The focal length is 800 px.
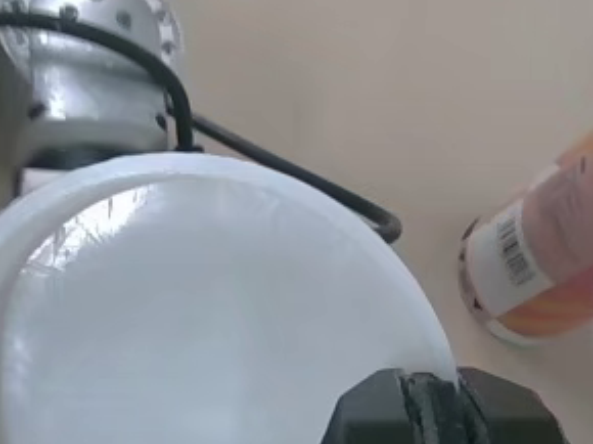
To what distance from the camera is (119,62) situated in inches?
10.29

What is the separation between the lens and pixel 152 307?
0.112 m

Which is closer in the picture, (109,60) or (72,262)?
(72,262)

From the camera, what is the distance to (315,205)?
11.0 centimetres

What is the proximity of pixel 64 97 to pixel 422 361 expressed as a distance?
178 millimetres

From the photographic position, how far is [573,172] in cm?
28.5

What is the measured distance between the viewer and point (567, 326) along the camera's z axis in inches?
12.69

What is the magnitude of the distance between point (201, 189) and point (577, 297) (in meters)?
0.225

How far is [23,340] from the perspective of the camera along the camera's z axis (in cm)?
10.9

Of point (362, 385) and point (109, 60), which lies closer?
point (362, 385)

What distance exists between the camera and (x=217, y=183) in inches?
4.37

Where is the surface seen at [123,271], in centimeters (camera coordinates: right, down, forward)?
(-2.3, 0.7, 11.1)

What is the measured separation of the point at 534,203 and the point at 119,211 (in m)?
0.223

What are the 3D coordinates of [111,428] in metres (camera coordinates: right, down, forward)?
(-0.026, 0.029, 0.111)

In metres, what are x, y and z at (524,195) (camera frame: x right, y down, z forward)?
(0.090, -0.010, 0.315)

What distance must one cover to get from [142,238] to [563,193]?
21.2cm

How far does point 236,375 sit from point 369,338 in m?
0.020

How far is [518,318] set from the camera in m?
0.327

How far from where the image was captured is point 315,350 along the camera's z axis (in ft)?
0.363

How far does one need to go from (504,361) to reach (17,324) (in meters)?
0.268

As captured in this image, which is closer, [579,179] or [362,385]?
[362,385]
